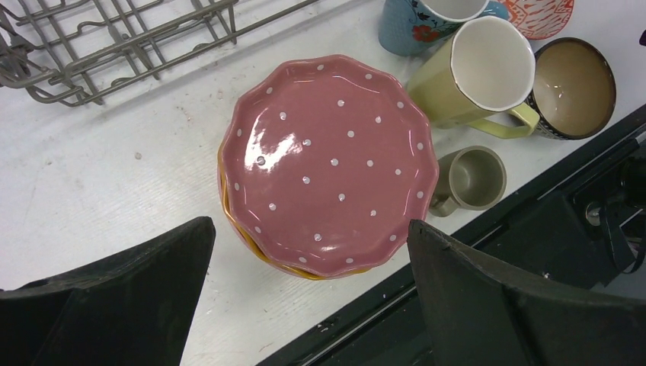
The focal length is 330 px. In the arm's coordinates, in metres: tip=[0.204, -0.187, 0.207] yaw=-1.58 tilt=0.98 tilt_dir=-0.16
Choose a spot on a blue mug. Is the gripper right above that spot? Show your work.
Blue mug: pixel (418, 22)
Where the gripper would land: (278, 218)
Error right in the image ~ 0.117 m
Error up in the image ~ 0.177 m
Image right, in the arm's axes = (cos(yaw), sin(yaw)) = (cos(-1.58), sin(-1.58)) = (-0.009, -1.000)
Image up, in the arm's axes = (-sin(yaw), cos(yaw)) = (1.000, -0.009)
Move = error right * image right + error up * image up = 0.117 * (-0.009, -1.000) + 0.177 * (1.000, -0.009) = (0.176, -0.119) m
Target = tip + move = (0.204, -0.187) + (0.176, -0.119) = (0.380, -0.306) m
Length of the move = sqrt(0.176**2 + (-0.119)**2) = 0.212 m
Lined up (within 0.02 m)? 0.212 >= 0.02, so no
